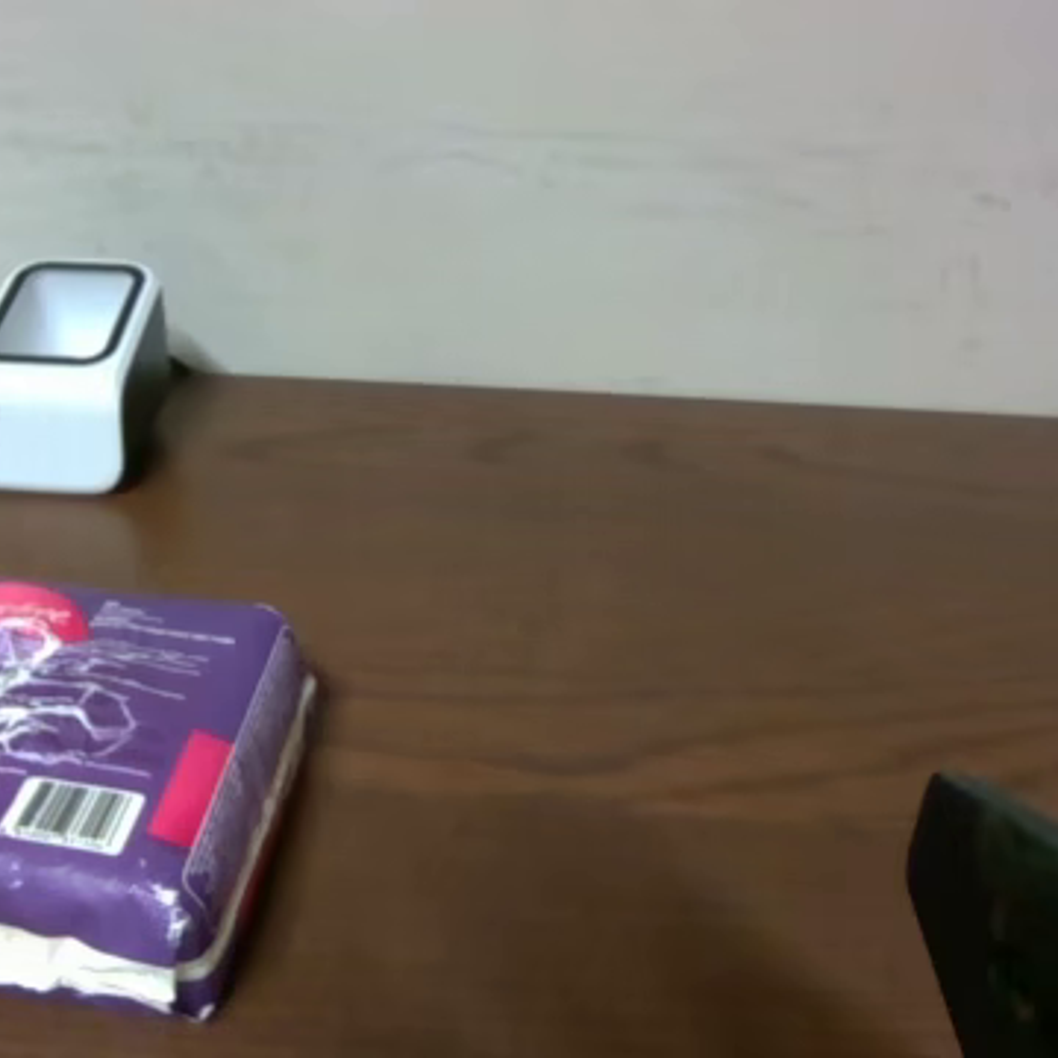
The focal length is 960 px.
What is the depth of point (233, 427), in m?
0.547
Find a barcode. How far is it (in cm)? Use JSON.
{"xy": [66, 812], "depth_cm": 23.4}
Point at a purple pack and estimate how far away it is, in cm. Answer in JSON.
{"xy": [86, 715], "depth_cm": 26.2}
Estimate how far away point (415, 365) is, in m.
0.589
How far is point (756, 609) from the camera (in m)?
0.403
